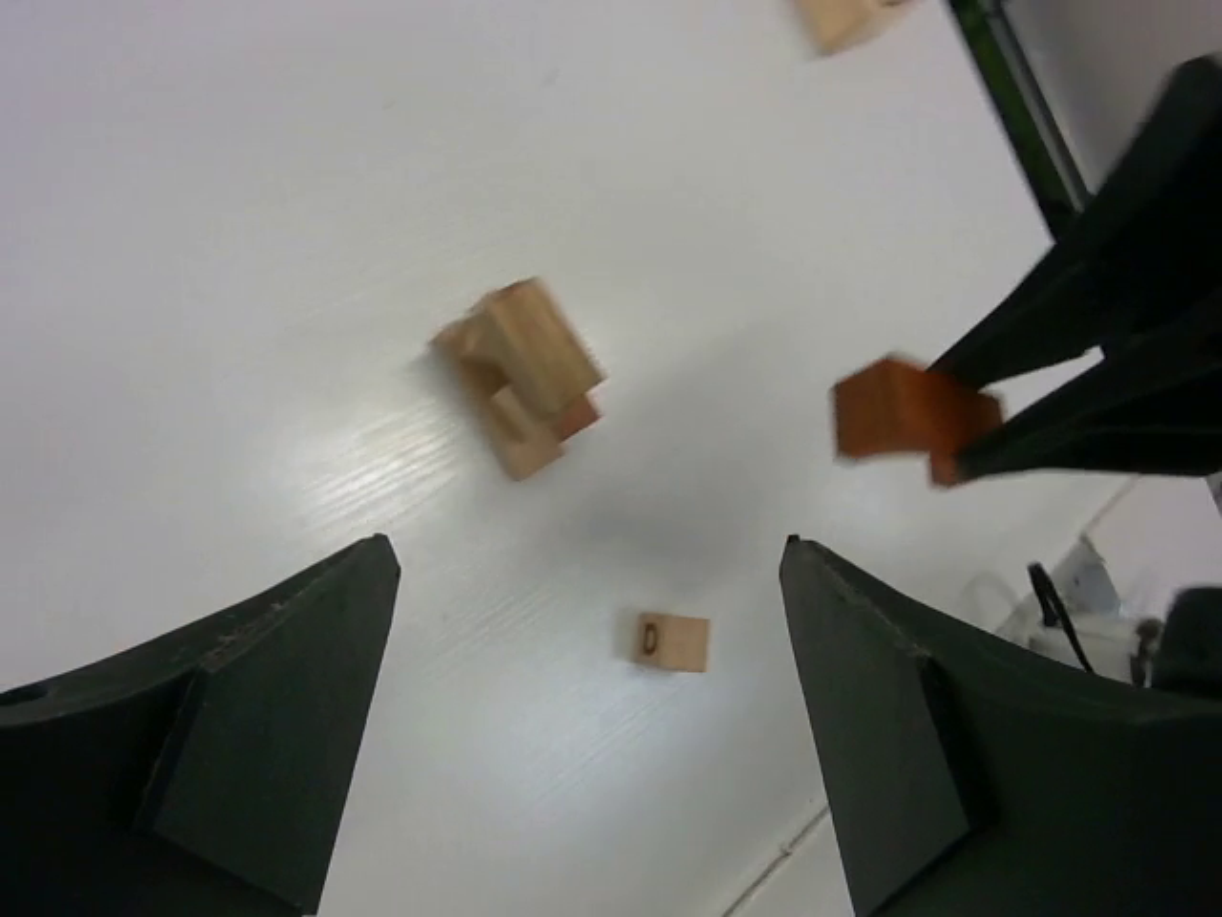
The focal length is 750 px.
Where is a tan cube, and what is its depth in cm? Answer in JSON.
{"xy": [673, 640], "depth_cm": 41.2}
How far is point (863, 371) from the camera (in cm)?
26.1
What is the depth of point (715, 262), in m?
0.50
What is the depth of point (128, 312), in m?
0.34
